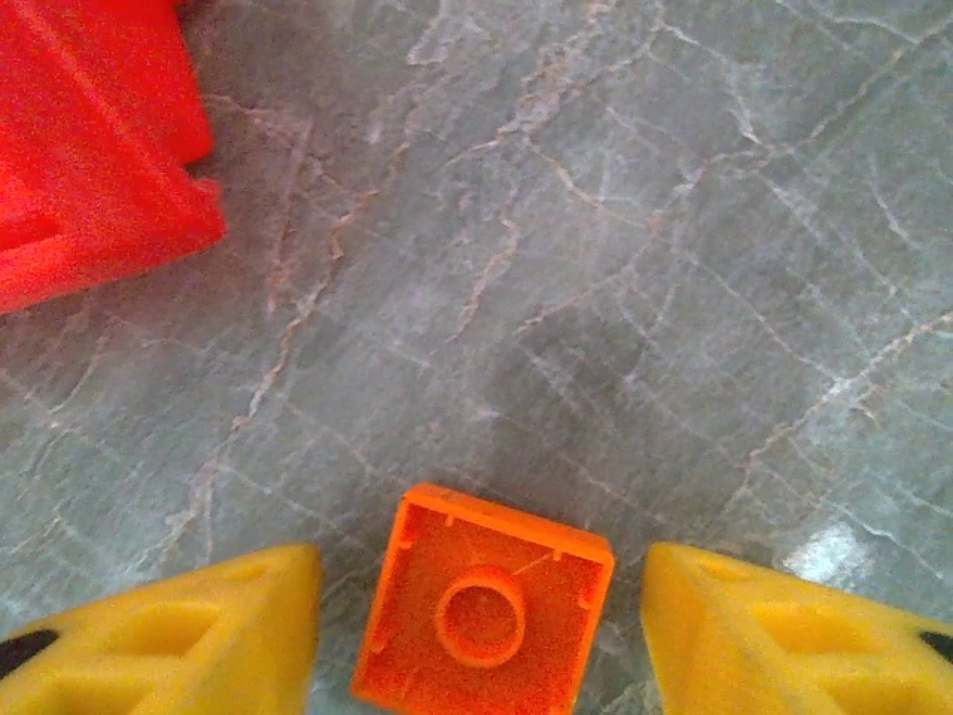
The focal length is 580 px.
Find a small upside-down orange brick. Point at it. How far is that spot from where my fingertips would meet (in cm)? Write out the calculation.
Where the fingertips would meet: pixel (484, 571), depth ≈ 9.3 cm
Small upside-down orange brick: pixel (484, 559), depth ≈ 8.8 cm
Ahead = object depth − fingertip depth = 8.8 − 9.3 = -0.5 cm
Right of the fingertips ≈ 0.0 cm
Down from the fingertips ≈ -0.4 cm
Straight-line distance = √(ahead² + right² + down²) = √((-0.5)² + 0.0² + (-0.4)²) = 0.6 cm
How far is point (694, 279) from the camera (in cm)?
9.4
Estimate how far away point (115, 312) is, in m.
0.108
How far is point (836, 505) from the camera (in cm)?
9.0
